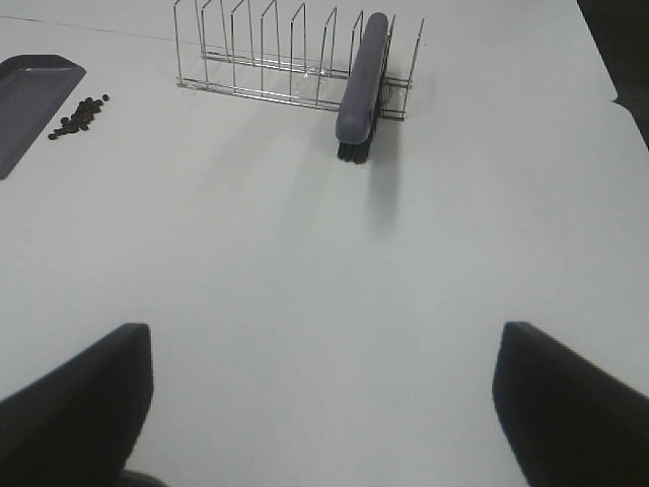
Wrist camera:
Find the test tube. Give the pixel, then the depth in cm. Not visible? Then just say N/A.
N/A
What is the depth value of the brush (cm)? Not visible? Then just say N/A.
49.4 cm
